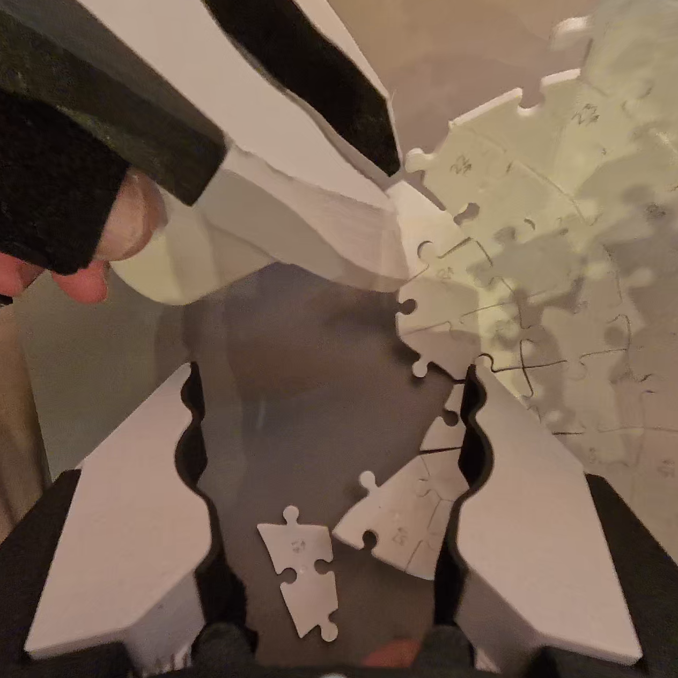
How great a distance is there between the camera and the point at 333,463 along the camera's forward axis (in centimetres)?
15.3

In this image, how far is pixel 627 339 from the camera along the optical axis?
11.6cm

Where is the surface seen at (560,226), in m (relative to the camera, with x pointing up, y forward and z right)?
(0.029, 0.123, 0.059)

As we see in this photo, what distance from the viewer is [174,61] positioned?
0.072 metres

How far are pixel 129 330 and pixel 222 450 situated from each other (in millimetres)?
66

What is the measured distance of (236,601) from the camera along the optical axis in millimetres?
144

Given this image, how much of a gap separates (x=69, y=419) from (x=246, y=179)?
0.151m

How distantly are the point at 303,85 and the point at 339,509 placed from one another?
13.0 cm

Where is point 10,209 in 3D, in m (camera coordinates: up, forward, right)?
(0.022, 0.082, -0.059)

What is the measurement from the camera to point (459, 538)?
7.0 cm

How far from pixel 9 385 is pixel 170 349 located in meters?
0.083

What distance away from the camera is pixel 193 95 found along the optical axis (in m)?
0.072

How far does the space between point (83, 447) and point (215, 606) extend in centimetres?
13.1

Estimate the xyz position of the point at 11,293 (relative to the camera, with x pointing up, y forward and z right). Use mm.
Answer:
(12, 127, -95)

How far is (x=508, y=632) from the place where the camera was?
2.30 inches

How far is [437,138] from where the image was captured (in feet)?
0.599

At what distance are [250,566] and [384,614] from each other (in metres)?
0.051

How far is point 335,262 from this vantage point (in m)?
0.096
